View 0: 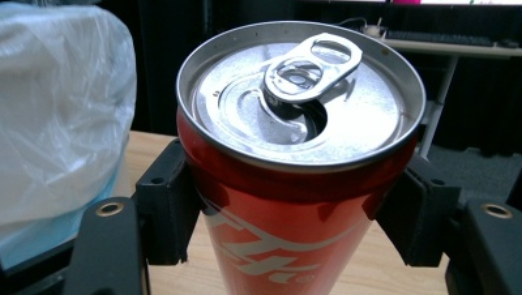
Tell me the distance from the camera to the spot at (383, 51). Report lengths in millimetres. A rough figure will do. Approximately 88 mm.
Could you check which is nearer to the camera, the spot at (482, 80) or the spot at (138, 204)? The spot at (138, 204).
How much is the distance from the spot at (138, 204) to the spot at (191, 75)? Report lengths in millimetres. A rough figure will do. Approximately 39 mm.
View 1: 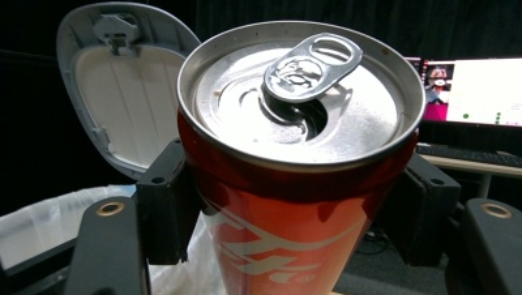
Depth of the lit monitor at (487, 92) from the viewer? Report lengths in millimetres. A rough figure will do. Approximately 1491 mm.
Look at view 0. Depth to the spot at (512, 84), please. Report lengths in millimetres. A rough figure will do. Approximately 1648 mm.
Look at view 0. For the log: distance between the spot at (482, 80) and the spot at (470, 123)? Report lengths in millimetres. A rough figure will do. Approximately 283 mm.
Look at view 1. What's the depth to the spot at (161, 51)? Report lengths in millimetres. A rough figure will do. Approximately 266 mm.
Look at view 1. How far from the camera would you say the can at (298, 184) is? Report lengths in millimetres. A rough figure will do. Approximately 61 mm.
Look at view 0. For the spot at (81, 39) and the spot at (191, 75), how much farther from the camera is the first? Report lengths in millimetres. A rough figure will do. Approximately 105 mm.
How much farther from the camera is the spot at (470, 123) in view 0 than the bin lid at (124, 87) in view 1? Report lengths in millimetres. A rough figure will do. 1517 mm.
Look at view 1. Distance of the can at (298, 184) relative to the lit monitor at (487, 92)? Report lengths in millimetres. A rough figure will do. Approximately 1885 mm.
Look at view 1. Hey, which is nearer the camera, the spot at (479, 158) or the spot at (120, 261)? The spot at (120, 261).
